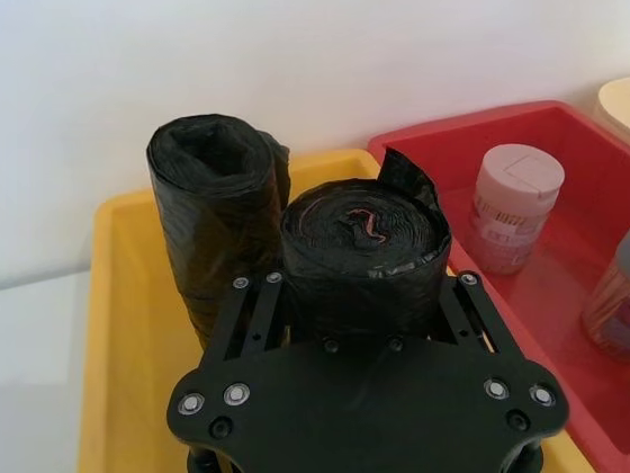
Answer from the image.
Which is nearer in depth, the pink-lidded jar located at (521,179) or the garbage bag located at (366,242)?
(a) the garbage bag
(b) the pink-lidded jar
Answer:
a
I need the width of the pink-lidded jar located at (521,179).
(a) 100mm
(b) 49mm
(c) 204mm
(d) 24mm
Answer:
b
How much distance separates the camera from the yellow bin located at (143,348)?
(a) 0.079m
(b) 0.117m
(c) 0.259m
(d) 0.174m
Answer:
c
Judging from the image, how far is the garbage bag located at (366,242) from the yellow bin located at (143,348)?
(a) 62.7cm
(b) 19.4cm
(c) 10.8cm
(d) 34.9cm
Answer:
b
